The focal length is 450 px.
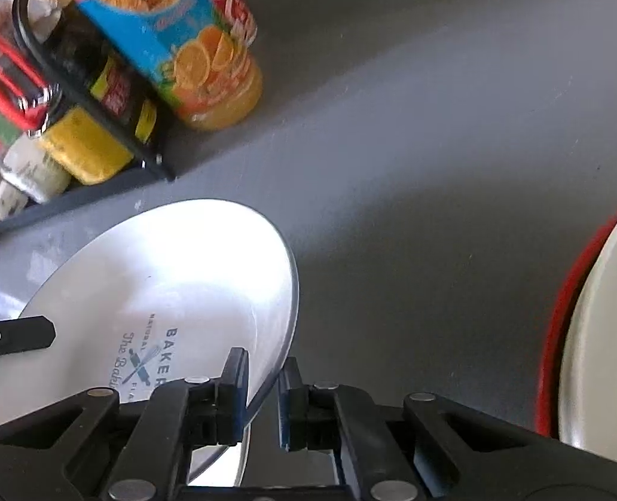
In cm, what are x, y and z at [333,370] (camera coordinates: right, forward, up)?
(1.5, 24.5, -6.8)

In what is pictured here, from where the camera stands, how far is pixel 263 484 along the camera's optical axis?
225mm

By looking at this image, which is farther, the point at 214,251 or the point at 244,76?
the point at 244,76

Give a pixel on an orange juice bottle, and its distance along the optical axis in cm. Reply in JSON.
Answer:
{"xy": [144, 11], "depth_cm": 24.7}

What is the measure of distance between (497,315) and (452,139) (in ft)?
0.402

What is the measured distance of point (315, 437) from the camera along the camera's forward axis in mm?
94

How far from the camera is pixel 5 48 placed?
0.245 metres

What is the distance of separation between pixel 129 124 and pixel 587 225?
0.328m

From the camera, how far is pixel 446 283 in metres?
0.243

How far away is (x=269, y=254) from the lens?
0.165 meters

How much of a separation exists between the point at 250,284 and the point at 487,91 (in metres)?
0.228

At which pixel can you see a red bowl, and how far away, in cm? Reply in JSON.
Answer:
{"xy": [557, 315], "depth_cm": 14.0}

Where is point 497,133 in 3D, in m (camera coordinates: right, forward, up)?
(0.127, 0.271, 0.077)

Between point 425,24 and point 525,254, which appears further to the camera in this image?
point 425,24

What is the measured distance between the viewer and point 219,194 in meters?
0.334

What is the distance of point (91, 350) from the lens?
194 millimetres

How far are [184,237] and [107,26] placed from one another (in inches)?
7.08

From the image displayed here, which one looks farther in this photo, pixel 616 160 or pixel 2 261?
pixel 2 261

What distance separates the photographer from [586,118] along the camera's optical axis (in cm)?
25.0
